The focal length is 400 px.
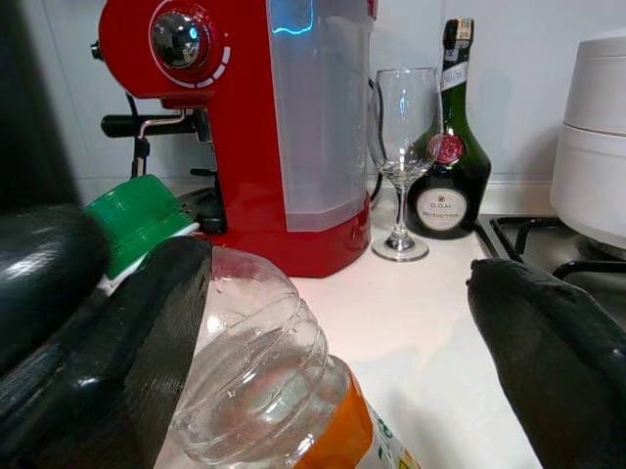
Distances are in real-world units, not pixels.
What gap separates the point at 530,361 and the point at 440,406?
0.195 metres

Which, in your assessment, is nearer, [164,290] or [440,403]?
[164,290]

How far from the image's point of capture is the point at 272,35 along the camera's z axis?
32.8 centimetres

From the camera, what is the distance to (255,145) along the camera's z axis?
1.212 feet

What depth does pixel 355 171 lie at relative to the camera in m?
0.406

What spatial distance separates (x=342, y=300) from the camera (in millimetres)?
372

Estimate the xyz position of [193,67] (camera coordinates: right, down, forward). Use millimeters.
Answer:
(-103, -140, 343)

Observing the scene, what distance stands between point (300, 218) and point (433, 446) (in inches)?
9.03

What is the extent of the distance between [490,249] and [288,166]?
0.793 ft

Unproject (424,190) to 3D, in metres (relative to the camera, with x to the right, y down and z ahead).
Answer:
(0.129, -0.045, 0.450)

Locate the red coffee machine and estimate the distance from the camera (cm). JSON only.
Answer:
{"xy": [234, 127], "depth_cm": 36.7}

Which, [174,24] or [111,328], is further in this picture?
[174,24]

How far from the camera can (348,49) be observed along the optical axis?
13.97 inches

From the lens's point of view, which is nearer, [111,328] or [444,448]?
[111,328]

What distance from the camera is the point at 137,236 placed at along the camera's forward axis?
9.9 centimetres

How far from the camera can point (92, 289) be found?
0.215ft

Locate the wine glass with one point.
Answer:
(403, 155)

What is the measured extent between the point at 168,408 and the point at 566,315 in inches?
2.89

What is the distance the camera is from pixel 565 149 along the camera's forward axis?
366mm
